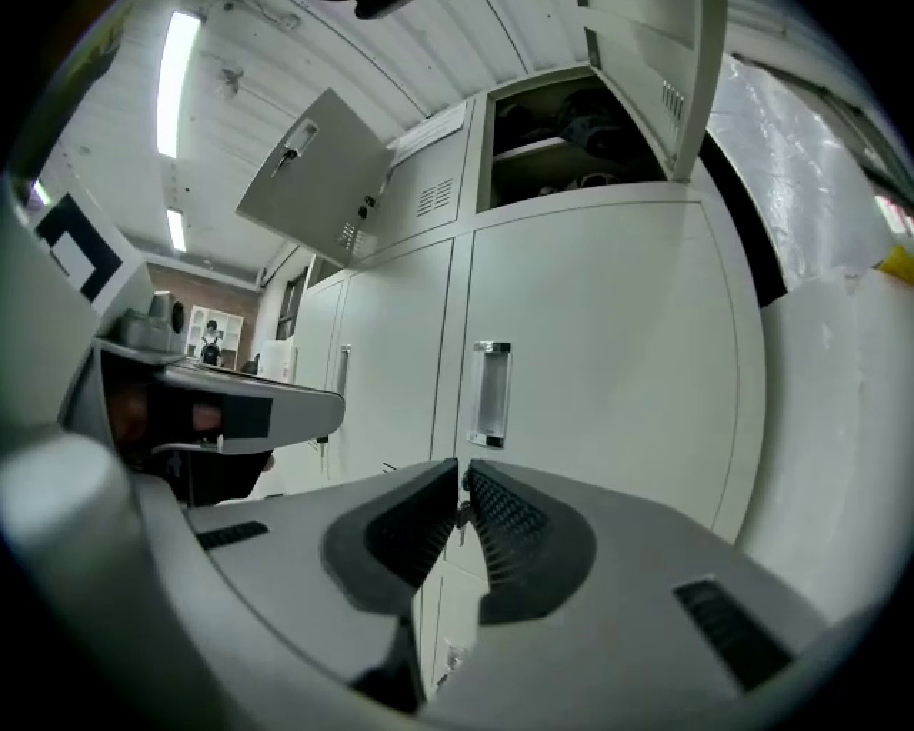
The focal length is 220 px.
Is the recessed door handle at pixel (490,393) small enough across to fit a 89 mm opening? yes
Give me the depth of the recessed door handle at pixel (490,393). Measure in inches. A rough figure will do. 8 in
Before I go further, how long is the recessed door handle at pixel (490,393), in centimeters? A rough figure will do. 11 cm
